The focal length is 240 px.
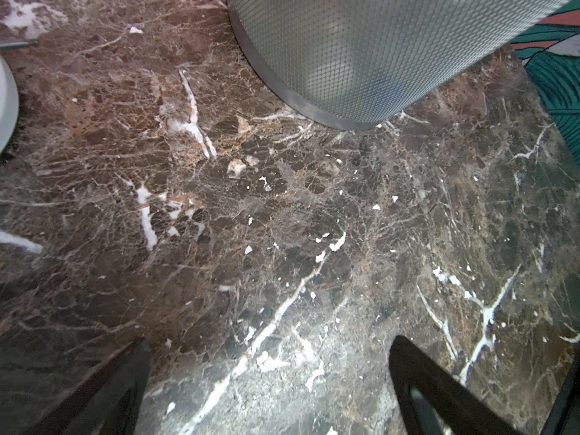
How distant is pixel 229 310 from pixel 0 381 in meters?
0.11

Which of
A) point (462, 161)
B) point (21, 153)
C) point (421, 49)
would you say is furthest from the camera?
point (462, 161)

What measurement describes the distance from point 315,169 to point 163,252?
0.14 metres

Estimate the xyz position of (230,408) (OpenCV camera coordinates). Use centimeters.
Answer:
(-3.7, 10.8, 14.8)

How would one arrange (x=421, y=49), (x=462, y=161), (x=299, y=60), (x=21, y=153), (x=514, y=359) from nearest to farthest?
1. (x=21, y=153)
2. (x=421, y=49)
3. (x=299, y=60)
4. (x=514, y=359)
5. (x=462, y=161)

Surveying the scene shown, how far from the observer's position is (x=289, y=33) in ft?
0.56

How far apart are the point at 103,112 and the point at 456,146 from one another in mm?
375

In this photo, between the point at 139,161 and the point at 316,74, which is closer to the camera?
the point at 139,161

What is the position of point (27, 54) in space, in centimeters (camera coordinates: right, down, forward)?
(-16.4, -9.5, 13.5)

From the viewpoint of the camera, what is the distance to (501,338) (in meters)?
0.28

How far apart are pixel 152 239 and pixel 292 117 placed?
0.15m

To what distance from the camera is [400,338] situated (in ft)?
0.32

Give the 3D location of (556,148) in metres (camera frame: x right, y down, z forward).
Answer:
(0.453, -0.111, 0.460)

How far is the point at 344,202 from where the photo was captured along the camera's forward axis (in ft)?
0.73

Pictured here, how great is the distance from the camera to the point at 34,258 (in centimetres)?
11.9

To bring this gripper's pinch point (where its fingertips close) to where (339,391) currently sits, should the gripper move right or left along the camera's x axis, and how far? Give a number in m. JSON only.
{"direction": "right", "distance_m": 0.044}

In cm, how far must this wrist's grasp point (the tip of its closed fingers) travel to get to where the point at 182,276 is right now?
8.2

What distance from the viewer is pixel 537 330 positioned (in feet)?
1.01

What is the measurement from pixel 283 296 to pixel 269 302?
0.037 feet

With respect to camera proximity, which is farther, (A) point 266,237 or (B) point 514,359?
(B) point 514,359

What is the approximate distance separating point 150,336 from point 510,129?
52.8 cm

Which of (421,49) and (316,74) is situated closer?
(421,49)

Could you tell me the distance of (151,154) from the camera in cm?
15.7

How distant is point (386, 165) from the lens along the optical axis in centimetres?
26.0

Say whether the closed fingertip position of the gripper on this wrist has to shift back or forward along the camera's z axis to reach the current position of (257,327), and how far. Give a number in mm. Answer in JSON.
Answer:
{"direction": "forward", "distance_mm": 71}

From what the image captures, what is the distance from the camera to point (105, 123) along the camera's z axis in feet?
0.48

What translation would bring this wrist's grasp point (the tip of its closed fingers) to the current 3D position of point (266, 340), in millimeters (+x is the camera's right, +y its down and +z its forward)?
(-7, 29, 71)
